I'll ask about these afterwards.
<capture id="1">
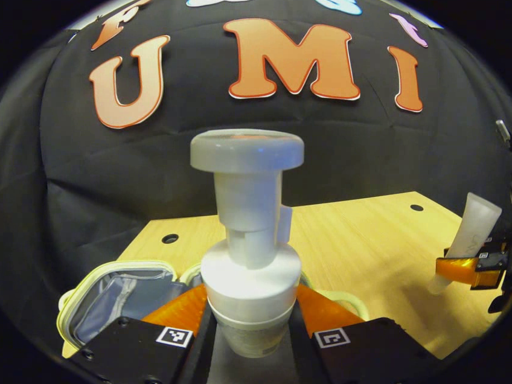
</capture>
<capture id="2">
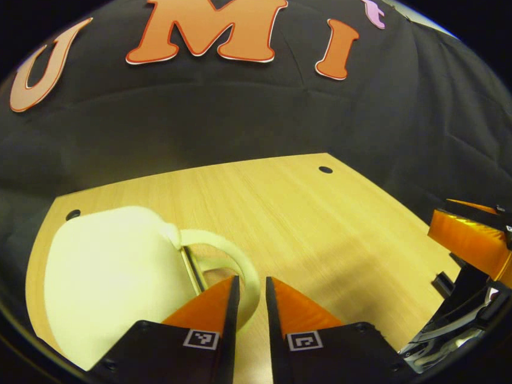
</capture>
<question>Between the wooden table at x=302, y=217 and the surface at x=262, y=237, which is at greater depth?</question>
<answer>I think the wooden table at x=302, y=217.</answer>
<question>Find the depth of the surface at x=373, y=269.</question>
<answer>The camera is 345 millimeters from the surface at x=373, y=269.</answer>
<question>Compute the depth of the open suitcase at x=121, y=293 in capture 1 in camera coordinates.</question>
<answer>I'd say 287 millimeters.</answer>
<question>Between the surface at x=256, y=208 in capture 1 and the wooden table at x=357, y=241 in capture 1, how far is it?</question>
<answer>Approximately 518 millimeters.</answer>
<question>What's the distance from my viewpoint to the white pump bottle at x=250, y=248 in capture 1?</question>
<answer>That's 76 millimeters.</answer>
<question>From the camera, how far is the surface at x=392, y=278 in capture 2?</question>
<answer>The camera is 320 millimeters from the surface at x=392, y=278 in capture 2.</answer>
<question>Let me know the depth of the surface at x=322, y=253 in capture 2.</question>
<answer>The depth is 388 millimeters.</answer>
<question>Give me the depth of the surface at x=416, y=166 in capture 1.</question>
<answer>598 millimeters, roughly.</answer>
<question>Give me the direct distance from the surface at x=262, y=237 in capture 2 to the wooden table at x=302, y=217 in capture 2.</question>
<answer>Looks like 133 millimeters.</answer>
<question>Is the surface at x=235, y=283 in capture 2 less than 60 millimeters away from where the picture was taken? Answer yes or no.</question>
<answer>No</answer>
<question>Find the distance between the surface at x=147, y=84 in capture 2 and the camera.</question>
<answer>The surface at x=147, y=84 in capture 2 sits about 369 millimeters away.</answer>
